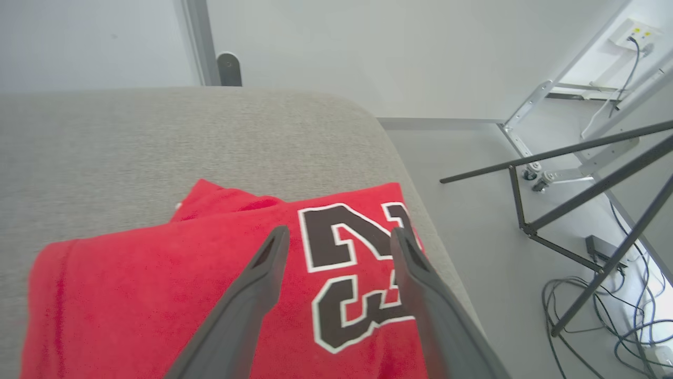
The distance from the camera to the folded red garment at (158, 295) comes out to 14.1 cm.
The distance from the camera to point (448, 145) comes out to 99.2 cm.
The distance from the camera to point (61, 102) comes out to 25.7 cm.
The distance from the camera to point (371, 50) comes out to 64.5 cm.
The distance from the camera to point (98, 190) comes out to 20.2 cm.
The distance from the camera to point (65, 96) comes out to 26.3 cm.
Checking point (465, 167) against point (318, 245), the farther from the camera turns out to be point (465, 167).
Going straight from point (371, 50) to the folded red garment at (158, 295) covers 67.6 cm.
